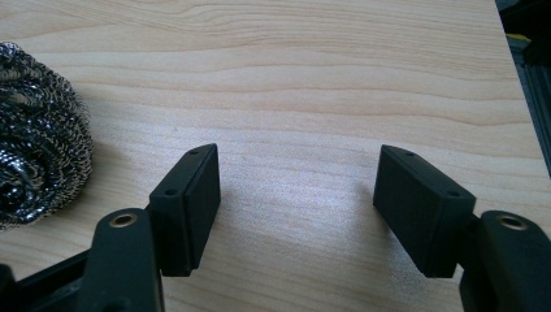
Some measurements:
The direct distance between the scouring ball near (35, 130) and the spot at (146, 142) works out to 0.043 m.
The depth gap between the scouring ball near (35, 130) and the farther spot at (400, 103) is 0.051 m.
Comparing how far the spot at (387, 267) and the spot at (454, 247) are from the camera, the nearer is the spot at (454, 247).
The range from the camera to the spot at (146, 142) is 0.123 m.
The camera is separated from the spot at (411, 235) by 0.076 m.
The camera's distance to the spot at (497, 48) comes out to 0.150 m.
The camera's distance to the spot at (361, 248) comes out to 0.103 m.
